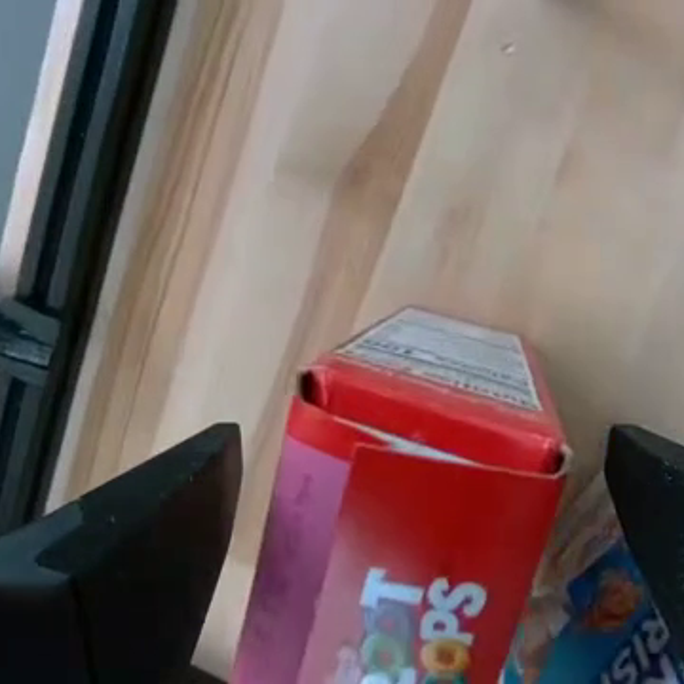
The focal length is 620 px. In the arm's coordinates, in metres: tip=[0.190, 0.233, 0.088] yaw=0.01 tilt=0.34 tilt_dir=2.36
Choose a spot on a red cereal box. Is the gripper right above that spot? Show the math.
Red cereal box: pixel (420, 513)
Spot straight below the gripper: (433, 453)
Offset right in the image ≈ 0.002 m
Offset up in the image ≈ -0.002 m
Image right, in the arm's axes = (cos(yaw), sin(yaw)) = (cos(0.01), sin(0.01)) = (1.000, 0.010)
Image up, in the arm's axes = (-sin(yaw), cos(yaw)) = (-0.010, 1.000)
Move = offset right * image right + offset up * image up = 0.002 * (1.000, 0.010) + (-0.002) * (-0.010, 1.000) = (0.002, -0.002) m
Target = tip + move = (0.190, 0.233) + (0.002, -0.002) = (0.192, 0.231) m
Distance to move = sqrt(0.002^2 + (-0.002)^2) = 0.003 m
Lined up (within 0.02 m)? 0.003 < 0.02, so yes
